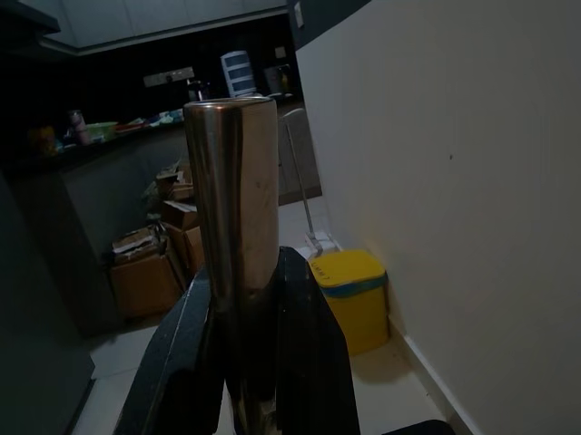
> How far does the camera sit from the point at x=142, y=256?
1413 mm.
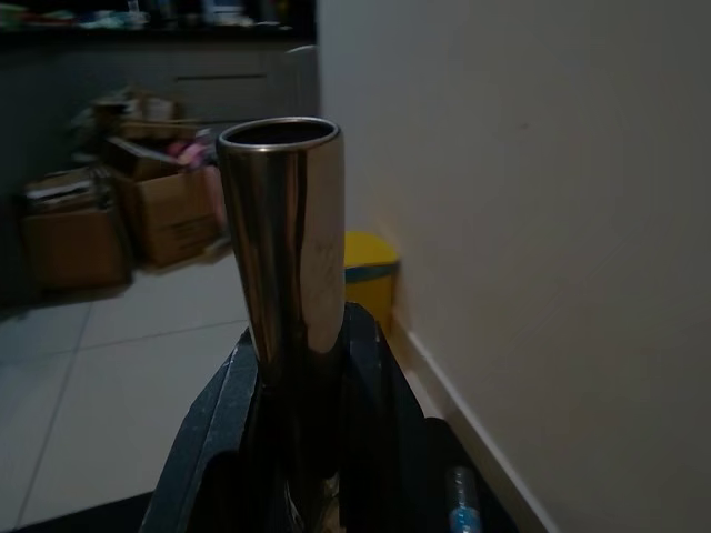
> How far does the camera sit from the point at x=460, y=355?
867 mm.
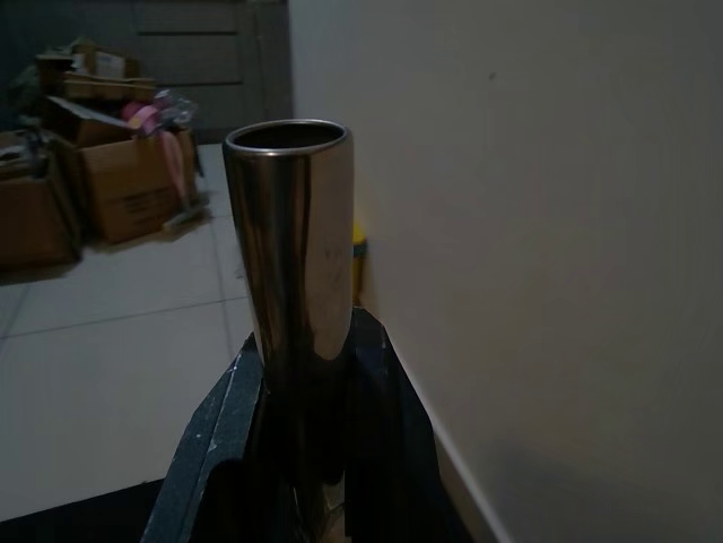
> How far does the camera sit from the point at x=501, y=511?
630 mm.
